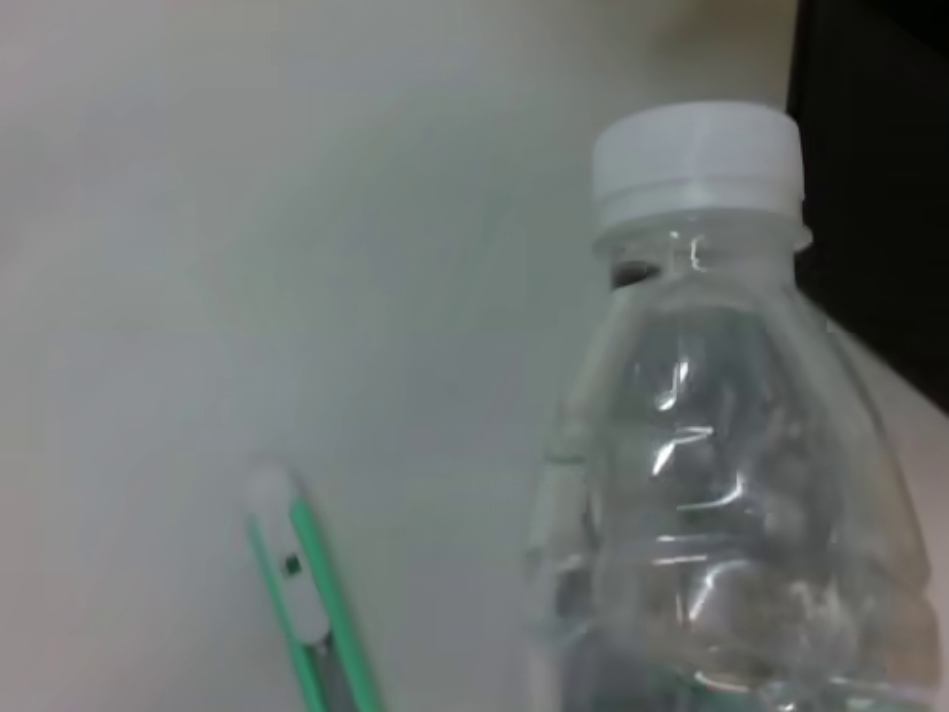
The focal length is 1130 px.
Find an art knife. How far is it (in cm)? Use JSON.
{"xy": [312, 622], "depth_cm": 27.5}
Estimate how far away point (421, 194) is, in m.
0.336
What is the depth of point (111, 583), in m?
0.298
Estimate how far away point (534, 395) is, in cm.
29.8
